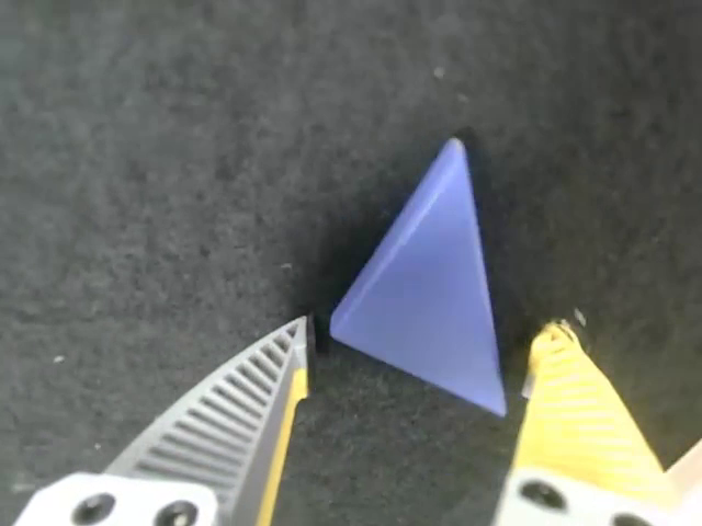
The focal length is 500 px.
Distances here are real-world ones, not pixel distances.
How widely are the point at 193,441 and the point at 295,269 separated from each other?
49mm

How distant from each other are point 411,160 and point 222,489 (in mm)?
75

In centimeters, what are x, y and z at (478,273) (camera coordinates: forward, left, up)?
(12.0, -3.4, -0.4)

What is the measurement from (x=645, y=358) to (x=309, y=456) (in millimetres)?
100

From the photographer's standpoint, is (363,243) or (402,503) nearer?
(363,243)

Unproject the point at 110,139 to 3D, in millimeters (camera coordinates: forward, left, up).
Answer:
(107, 49, 25)

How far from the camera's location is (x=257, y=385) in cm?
10.4

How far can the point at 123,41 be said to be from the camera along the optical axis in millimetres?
98

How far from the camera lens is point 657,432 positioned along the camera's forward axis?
15.2 cm

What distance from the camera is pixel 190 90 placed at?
103 mm

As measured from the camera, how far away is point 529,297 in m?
0.129

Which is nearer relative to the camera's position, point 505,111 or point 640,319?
point 505,111

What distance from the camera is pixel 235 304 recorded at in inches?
5.08

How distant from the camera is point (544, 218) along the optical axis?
0.388 ft

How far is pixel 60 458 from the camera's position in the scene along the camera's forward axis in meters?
0.157

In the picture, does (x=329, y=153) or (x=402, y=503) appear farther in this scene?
(x=402, y=503)

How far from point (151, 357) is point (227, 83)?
0.253 feet

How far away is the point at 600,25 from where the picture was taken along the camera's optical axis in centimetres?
9.8

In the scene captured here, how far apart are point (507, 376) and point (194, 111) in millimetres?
108

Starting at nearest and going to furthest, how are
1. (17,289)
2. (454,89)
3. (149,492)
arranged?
(149,492), (454,89), (17,289)

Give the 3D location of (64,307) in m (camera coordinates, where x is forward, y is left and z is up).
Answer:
(0.128, 0.070, -0.013)

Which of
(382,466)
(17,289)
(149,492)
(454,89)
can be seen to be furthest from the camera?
(382,466)
